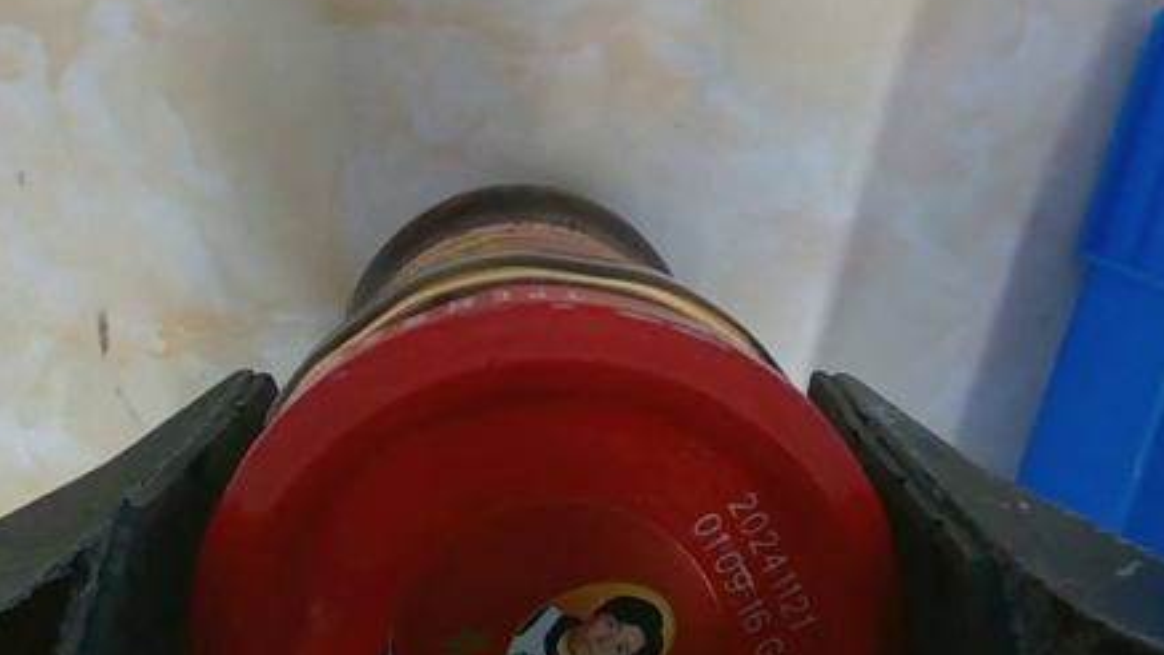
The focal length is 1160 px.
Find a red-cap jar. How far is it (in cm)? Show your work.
Pixel: (544, 616)
Endpoints: (206, 540), (888, 540)
Size in pixels = 888 - 206 = 682 px
Actual size ≈ 6.0 cm
Depth = focal length · actual size / size in pixels = 1160 · 6.0 / 682 = 10.2 cm
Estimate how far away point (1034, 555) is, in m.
0.088
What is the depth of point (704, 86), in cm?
23.1
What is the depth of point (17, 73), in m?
0.223
